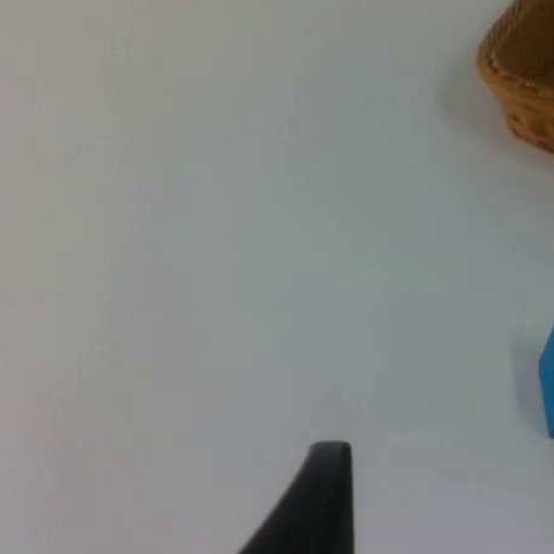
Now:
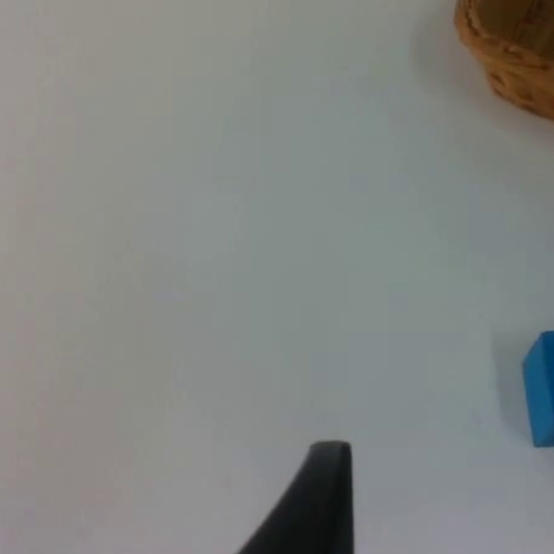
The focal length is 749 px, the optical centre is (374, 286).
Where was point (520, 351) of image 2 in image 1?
[535, 352]
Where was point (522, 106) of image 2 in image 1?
[538, 143]
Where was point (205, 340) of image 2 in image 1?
[239, 330]
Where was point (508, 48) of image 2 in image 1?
[524, 84]
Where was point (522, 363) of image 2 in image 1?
[538, 360]
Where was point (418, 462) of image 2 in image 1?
[437, 447]
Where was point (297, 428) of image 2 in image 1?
[322, 411]
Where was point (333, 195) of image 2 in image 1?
[363, 212]
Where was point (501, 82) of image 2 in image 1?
[519, 121]
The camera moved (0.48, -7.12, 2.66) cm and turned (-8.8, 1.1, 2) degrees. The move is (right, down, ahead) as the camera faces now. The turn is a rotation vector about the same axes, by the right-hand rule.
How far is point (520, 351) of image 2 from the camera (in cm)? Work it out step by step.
In image 1: (535, 352)
Lens distortion: small
With the camera's turn undone = (535, 352) rotated by (8.8, -1.1, -2) degrees = (520, 231)
Parallax in y = 231 - 351 = -120 px
Pixels from centre = 231 - 286 = -55 px
Depth = (focal length · move down - pixels from centre · move ahead) / parallax = (749 · (-7.12) - (-55) · 2.66) / (-120) = (-5332.88 - (-146.3)) / (-120) = -5186.58 / (-120) = 43.2 cm
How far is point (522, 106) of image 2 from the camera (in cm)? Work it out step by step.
In image 1: (538, 143)
Lens distortion: small
With the camera's turn undone = (538, 143) rotated by (8.8, -1.1, -2) degrees = (522, 14)
Parallax in y = 14 - 106 = -92 px
Pixels from centre = 14 - 286 = -272 px
Depth = (focal length · move down - pixels from centre · move ahead) / parallax = (749 · (-7.12) - (-272) · 2.66) / (-92) = (-5332.88 - (-723.52)) / (-92) = -4609.36 / (-92) = 50.1 cm
